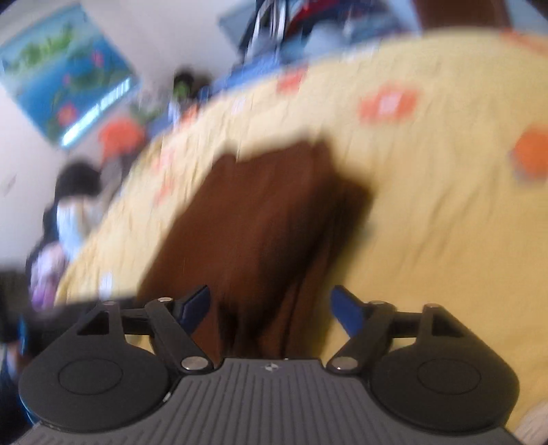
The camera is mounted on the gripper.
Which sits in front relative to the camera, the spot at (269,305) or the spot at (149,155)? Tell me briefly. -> The spot at (269,305), it seems.
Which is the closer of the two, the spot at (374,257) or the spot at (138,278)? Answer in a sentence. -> It's the spot at (374,257).
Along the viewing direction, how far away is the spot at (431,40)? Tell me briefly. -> 14 inches.
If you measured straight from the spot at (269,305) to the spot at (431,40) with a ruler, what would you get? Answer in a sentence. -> They're about 24 inches apart.
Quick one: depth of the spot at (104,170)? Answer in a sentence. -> The camera is 39 inches from the spot at (104,170).
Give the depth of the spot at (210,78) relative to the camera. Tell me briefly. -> 100 inches.
